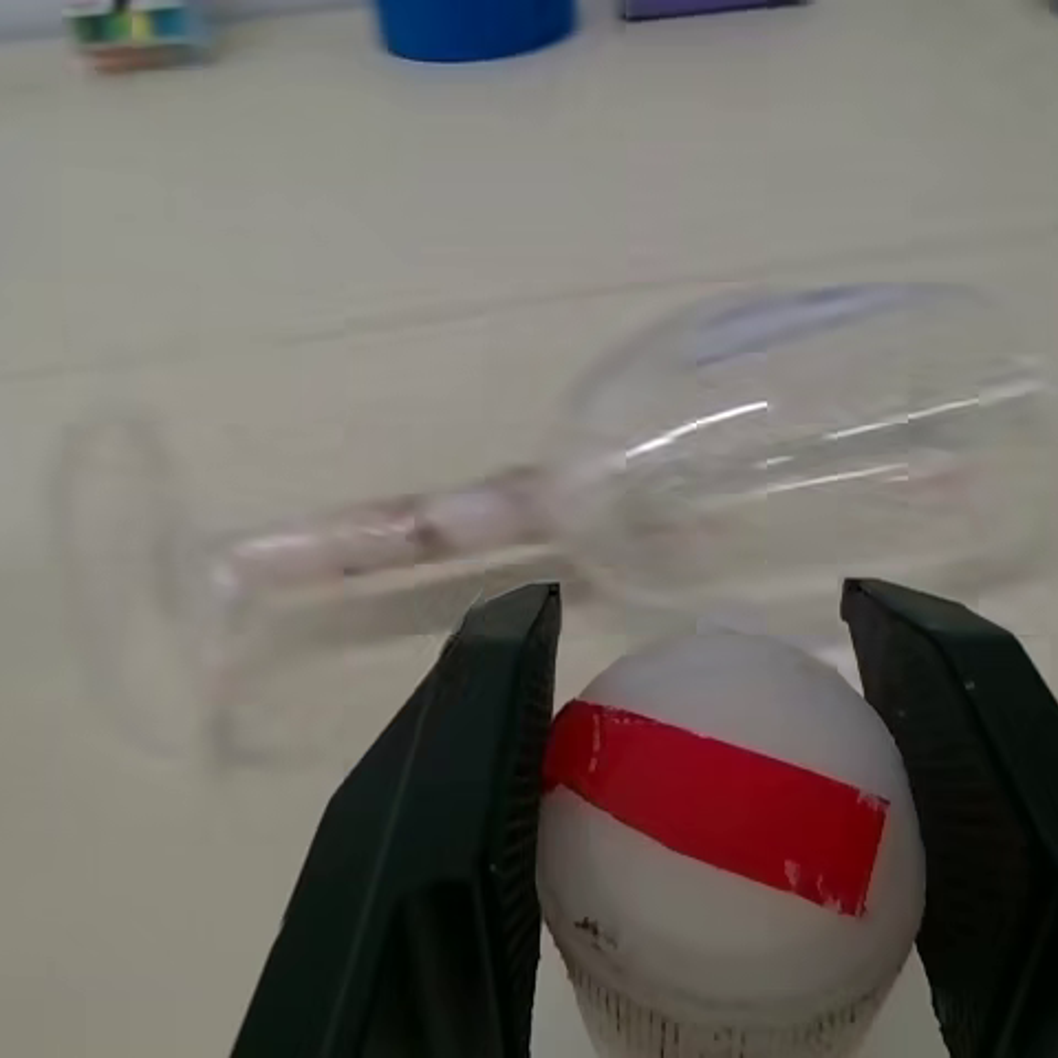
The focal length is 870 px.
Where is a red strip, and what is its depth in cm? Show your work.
Pixel: (737, 810)
Endpoints: (549, 741), (874, 859)
Apparent size = sqrt((874 - 549)**2 + (859 - 741)**2) = 346 px
Real size ~ 2.9 cm
Depth = focal length * real size / apparent size = 870 * 2.9 / 346 = 7.3 cm
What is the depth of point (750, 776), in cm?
6.9
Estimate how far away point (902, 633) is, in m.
0.082
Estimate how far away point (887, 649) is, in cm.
8.5
